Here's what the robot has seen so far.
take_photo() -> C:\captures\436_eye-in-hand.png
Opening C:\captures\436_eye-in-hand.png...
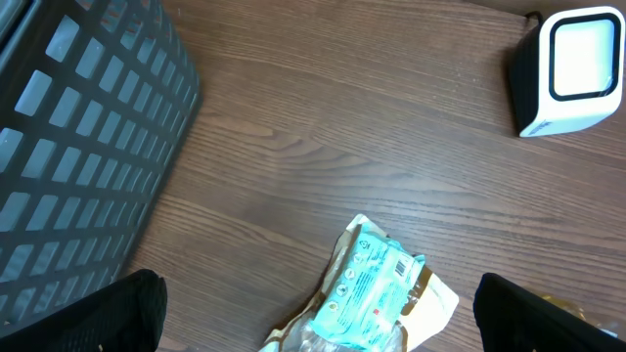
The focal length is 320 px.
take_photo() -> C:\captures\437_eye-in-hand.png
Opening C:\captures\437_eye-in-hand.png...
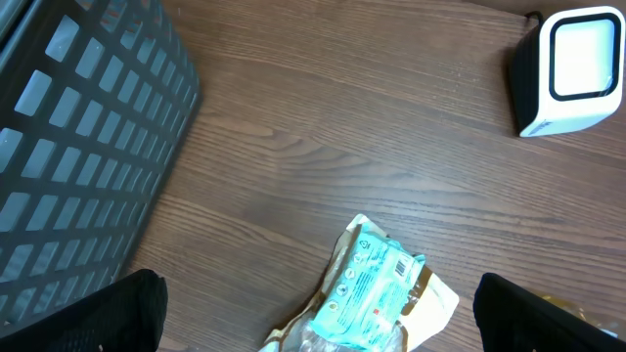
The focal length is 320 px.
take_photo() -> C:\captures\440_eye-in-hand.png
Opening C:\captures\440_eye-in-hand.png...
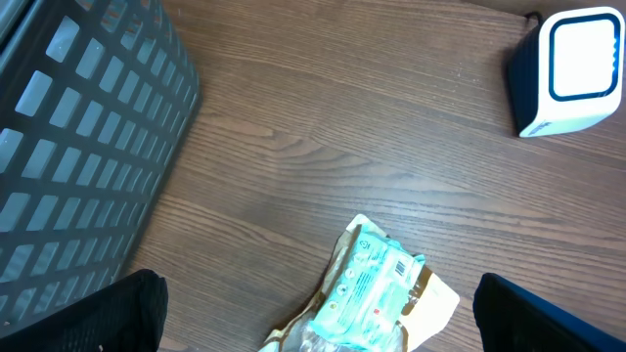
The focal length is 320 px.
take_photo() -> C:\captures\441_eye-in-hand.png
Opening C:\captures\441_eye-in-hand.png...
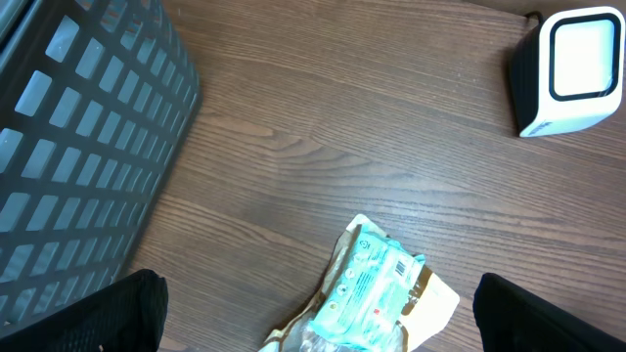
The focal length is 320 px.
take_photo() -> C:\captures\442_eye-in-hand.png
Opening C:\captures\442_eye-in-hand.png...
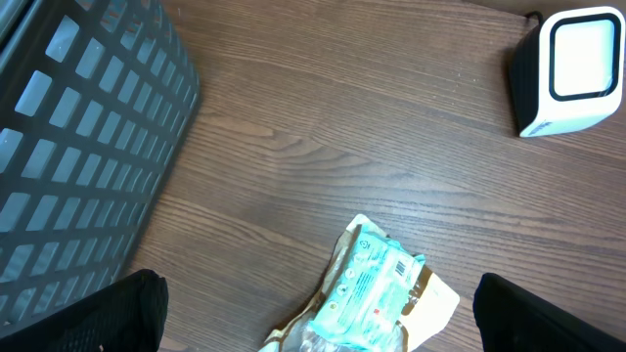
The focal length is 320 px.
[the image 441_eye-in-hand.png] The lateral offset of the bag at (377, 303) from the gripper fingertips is 6.6 cm to the right.
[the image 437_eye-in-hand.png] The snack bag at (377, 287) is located 26.4 cm from the end effector's fingertips.
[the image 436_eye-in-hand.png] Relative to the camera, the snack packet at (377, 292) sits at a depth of 33.5 cm.
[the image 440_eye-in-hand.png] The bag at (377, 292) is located 26.6 cm from the end effector's fingertips.
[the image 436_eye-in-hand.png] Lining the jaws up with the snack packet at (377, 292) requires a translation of 6.7 cm to the right and 18.5 cm down.
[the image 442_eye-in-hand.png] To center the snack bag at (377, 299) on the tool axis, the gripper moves 6.6 cm to the right and 19.1 cm down.
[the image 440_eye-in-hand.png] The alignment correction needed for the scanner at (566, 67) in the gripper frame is 27.3 cm to the right and 2.9 cm up.
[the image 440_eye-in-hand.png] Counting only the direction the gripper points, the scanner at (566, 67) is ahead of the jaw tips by 28.7 cm.
